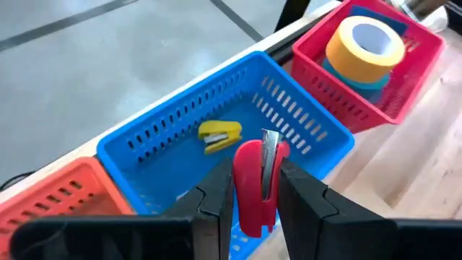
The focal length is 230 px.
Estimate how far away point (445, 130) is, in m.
0.260
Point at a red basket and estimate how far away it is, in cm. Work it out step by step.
Position in the image: (362, 115)
Opposite edges: (309, 31), (415, 96)
Span in pixels = sqrt((415 - 309)^2 + (96 - 31)^2) = 124 px
True span ≈ 11.0 cm
Distance from the camera = focal length * true span / span in pixels = 230 * 11.0 / 124 = 20.4 cm
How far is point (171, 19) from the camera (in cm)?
130.1
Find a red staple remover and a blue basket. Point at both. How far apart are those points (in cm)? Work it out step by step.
Red staple remover: at (258, 155), depth ≈ 9.2 cm
Blue basket: at (156, 162), depth ≈ 19.3 cm
Offset in the image plane ≈ 7.5 cm
Depth offset = 19.3 - 9.2 = 10.1 cm
Total distance = sqrt(offset in the image plane^2 + depth offset^2) = sqrt(7.5^2 + 10.1^2) = 12.6 cm
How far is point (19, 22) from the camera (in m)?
1.141
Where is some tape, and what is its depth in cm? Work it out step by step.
Position in the image: (364, 48)
Opposite edges: (336, 31), (391, 68)
Span in pixels = sqrt((391 - 336)^2 + (68 - 31)^2) = 66 px
True span ≈ 5.6 cm
Distance from the camera = focal length * true span / span in pixels = 230 * 5.6 / 66 = 19.5 cm
